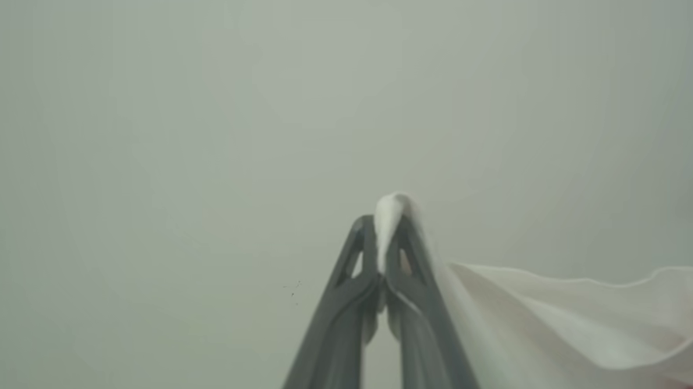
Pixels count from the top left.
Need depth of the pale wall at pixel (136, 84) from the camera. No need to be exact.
0.52 m
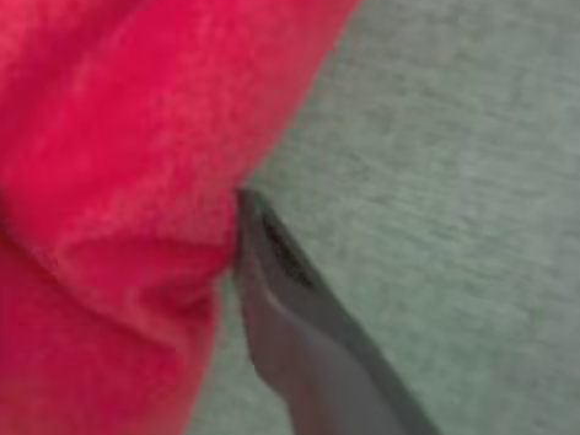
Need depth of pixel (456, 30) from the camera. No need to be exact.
0.10 m
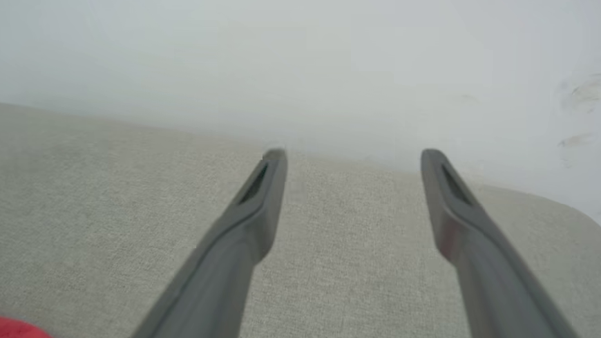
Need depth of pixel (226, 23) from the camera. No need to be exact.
0.58 m
